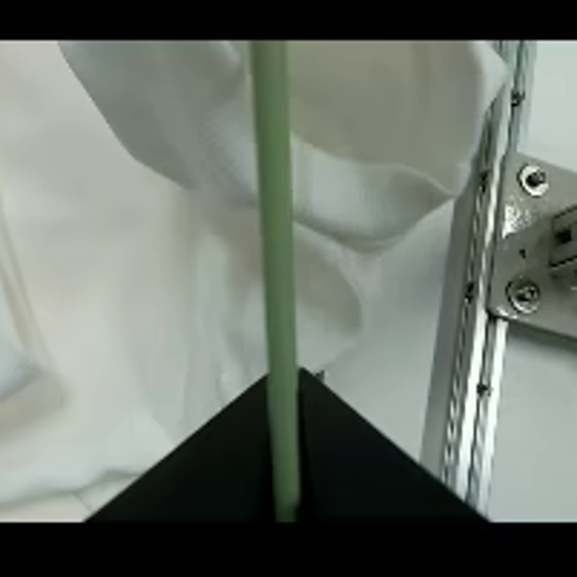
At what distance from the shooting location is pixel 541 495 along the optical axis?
36.7 cm

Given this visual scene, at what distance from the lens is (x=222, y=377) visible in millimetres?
310

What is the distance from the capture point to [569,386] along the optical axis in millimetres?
387

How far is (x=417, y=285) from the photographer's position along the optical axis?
14.69 inches

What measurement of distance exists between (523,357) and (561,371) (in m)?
0.025

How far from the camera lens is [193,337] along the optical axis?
12.59 inches

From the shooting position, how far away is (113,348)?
31.3 centimetres

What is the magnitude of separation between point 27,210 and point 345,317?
0.157m

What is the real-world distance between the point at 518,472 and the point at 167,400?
190 mm

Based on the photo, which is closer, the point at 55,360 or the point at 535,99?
the point at 55,360

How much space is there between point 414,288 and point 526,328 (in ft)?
0.217

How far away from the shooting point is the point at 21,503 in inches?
10.99

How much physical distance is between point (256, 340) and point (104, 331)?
0.070 m

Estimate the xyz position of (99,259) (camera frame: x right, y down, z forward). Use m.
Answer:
(-0.089, -0.014, 0.322)

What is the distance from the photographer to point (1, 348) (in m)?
0.290

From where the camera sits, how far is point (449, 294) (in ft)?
1.240

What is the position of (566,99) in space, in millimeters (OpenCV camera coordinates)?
(171, -116, 429)

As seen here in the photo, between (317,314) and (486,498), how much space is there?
0.128 meters

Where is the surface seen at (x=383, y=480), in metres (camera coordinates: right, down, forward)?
(0.017, 0.034, 0.123)

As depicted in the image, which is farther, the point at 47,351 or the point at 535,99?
the point at 535,99
